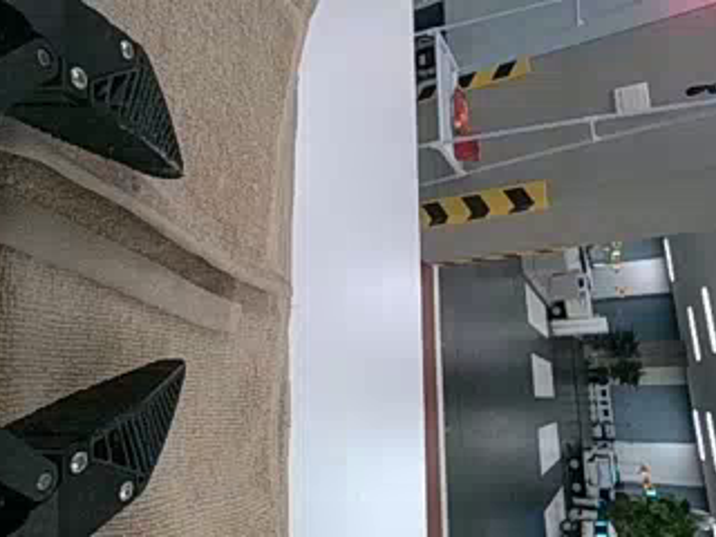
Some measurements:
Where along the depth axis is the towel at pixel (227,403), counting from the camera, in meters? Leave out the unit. 0.236
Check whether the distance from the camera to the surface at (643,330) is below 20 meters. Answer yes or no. yes
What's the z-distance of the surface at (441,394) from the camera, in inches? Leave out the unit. 119.9
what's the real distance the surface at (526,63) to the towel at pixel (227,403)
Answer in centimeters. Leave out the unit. 234.8
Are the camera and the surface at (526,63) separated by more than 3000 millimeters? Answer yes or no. no
